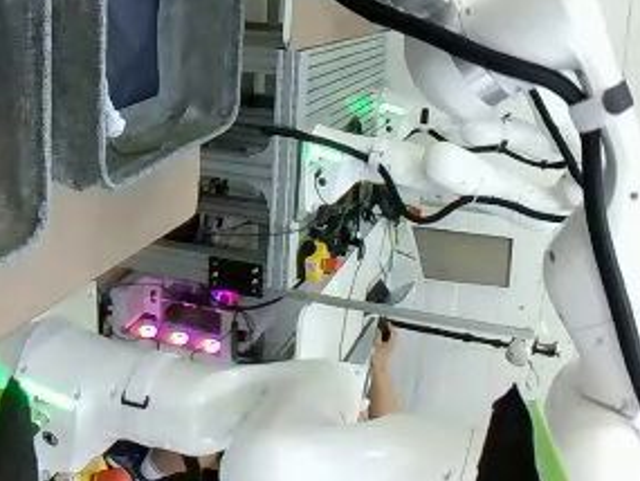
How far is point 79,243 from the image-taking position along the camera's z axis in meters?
0.77

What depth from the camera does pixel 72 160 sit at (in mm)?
630

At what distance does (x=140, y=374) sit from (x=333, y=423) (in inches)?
9.05

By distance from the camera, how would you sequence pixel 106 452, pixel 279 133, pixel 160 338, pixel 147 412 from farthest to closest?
1. pixel 160 338
2. pixel 279 133
3. pixel 106 452
4. pixel 147 412

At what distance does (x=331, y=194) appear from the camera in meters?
2.03

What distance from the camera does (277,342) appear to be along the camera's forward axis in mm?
2387

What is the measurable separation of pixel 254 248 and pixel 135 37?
1359 millimetres

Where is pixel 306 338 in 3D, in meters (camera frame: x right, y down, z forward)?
(-0.031, 0.249, 2.072)

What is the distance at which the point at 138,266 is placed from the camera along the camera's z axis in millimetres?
2106

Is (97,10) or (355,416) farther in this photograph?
(355,416)

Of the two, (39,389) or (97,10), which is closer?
(97,10)

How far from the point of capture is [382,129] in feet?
7.90

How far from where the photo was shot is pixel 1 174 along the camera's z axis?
0.56 meters

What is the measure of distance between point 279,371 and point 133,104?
0.34m

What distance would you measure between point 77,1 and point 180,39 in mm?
283

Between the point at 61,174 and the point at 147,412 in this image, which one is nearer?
the point at 61,174

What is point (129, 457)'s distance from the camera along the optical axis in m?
1.07

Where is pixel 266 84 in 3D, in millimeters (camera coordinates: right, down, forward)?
(-122, -363, 1878)

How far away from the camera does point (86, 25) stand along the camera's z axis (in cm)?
58.4

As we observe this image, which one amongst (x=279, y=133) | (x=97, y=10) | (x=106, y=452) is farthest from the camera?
(x=279, y=133)

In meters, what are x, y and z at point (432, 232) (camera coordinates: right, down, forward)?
(0.404, -0.027, 2.907)

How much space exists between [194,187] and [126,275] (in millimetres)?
1719

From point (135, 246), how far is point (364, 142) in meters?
1.18
